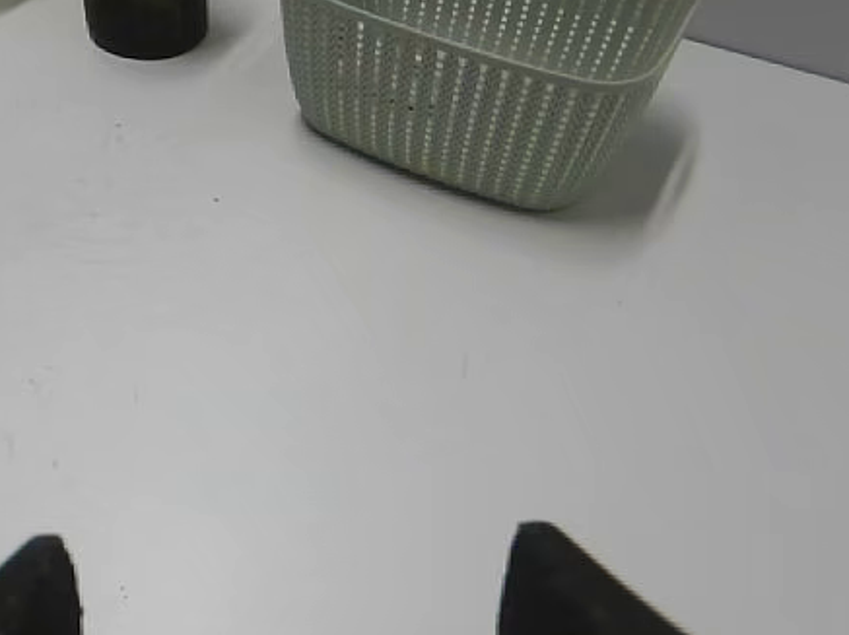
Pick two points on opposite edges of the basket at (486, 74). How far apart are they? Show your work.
True size ~ 19.3 cm
Edge pixels: (294, 93), (655, 93)
Apparent size = 655 - 294 = 361 px
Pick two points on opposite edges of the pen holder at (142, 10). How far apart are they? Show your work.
True size ~ 7.6 cm
Edge pixels: (86, 17), (208, 17)
Apparent size = 208 - 86 = 122 px
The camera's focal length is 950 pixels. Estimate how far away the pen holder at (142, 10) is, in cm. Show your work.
Distance from the camera = focal length * true size / apparent size = 950 * 7.6 / 122 = 59.2 cm
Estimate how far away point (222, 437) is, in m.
0.42
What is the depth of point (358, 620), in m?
0.36
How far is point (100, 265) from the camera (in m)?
0.48
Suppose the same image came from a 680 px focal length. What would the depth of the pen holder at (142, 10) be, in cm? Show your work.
Distance from the camera = focal length * true size / apparent size = 680 * 7.6 / 122 = 42.4 cm
